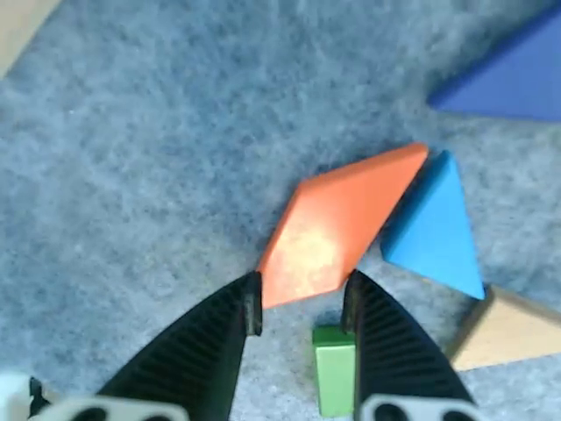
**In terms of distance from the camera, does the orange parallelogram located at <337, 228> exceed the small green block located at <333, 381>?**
no

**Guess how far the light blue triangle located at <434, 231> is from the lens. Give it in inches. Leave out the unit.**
4.3

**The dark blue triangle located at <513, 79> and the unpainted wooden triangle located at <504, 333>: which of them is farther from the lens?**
unpainted wooden triangle

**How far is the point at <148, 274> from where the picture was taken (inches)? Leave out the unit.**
5.2

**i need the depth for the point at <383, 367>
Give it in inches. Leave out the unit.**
3.3

